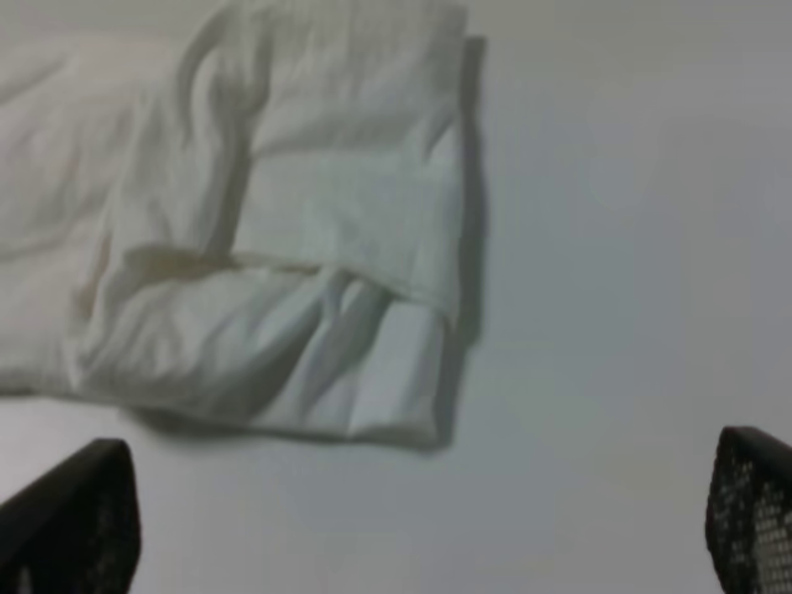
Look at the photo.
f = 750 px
- The white cloth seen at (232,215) — how far ahead of the fingertips along the approach axis (cm)?
- 27.6 cm
- Which way should the end effector shift to line up with the white cloth, left or right?
- Left
